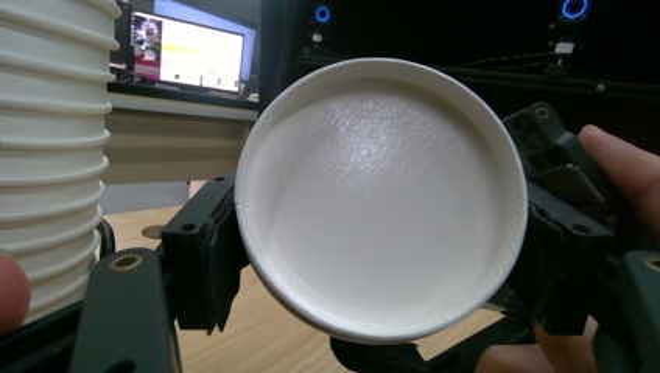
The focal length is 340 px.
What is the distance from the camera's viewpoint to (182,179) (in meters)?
1.786

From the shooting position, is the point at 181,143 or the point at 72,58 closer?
the point at 72,58

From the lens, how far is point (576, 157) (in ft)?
0.450

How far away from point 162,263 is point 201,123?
1836mm

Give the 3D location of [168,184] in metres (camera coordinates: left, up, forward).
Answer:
(1.134, 0.019, 2.374)

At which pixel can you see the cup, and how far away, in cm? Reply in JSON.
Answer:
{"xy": [382, 207], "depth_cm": 8.7}

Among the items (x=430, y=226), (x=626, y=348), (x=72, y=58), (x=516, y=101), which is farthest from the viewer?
(x=516, y=101)

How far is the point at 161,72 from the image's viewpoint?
188.5cm

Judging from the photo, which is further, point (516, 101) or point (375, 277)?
point (516, 101)

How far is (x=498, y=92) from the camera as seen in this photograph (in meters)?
1.058

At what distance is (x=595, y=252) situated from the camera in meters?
0.070

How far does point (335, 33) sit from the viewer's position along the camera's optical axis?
58.75 inches

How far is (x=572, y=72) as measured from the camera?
0.992m

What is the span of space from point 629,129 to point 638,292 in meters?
1.154

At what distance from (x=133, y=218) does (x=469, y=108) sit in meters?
0.528

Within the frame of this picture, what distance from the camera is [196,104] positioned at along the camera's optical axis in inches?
65.05

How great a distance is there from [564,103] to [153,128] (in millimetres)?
1635

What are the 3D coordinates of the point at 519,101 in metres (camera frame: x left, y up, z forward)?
(-0.589, 0.265, 1.046)
